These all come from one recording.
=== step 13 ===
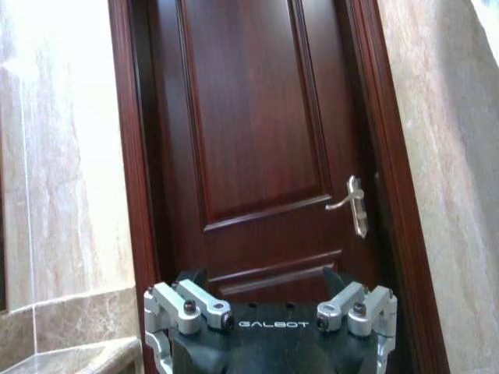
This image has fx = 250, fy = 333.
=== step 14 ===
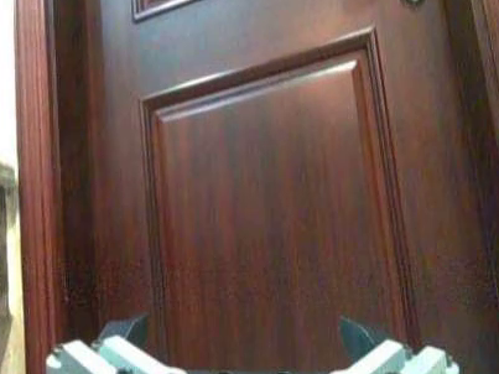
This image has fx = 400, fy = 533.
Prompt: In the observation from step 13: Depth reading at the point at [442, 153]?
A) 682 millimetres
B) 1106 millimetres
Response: A

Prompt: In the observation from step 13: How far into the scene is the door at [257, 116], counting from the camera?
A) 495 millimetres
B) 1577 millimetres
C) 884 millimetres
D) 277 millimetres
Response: C

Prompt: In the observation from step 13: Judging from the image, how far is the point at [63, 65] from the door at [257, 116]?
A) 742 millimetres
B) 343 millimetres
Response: A

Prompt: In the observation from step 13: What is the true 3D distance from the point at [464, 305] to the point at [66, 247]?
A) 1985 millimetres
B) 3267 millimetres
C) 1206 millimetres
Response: C

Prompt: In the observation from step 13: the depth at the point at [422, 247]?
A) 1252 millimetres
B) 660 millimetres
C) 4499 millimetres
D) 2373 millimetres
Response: B

